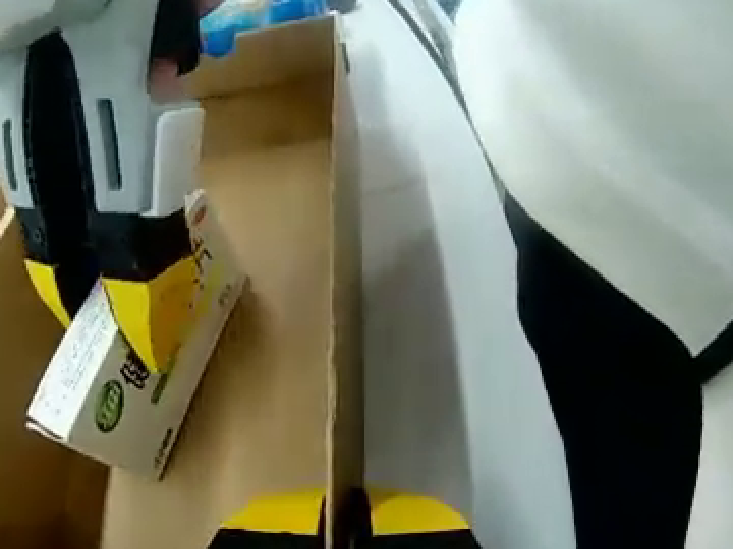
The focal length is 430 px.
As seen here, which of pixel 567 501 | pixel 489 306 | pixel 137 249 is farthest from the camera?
pixel 489 306

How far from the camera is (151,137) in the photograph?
0.326 ft

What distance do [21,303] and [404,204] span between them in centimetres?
21.0

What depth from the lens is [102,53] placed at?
87 millimetres

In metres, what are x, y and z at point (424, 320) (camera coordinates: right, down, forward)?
(0.027, 0.021, 0.200)

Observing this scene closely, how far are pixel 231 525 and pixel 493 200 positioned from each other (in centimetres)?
21.6

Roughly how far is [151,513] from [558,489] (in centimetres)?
17.3

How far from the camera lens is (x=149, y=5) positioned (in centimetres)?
8.4

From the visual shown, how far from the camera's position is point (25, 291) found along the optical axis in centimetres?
15.5

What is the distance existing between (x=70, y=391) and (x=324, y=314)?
0.119m

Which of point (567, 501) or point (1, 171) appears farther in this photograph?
point (567, 501)

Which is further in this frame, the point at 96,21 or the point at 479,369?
the point at 479,369

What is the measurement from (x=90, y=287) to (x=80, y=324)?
0.019 metres

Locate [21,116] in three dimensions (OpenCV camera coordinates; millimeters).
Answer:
(-115, -56, 104)

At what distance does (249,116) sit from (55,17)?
21.9cm

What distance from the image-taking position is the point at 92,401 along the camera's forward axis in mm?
123

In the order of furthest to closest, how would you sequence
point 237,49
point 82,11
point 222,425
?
point 237,49 → point 222,425 → point 82,11

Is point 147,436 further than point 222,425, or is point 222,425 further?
point 222,425

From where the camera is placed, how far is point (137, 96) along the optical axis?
0.093 meters

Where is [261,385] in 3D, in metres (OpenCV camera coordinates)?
(-0.047, 0.049, 0.185)

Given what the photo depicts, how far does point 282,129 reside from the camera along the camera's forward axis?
0.289 metres

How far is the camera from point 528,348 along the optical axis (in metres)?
0.184

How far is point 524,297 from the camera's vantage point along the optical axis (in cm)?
20.1
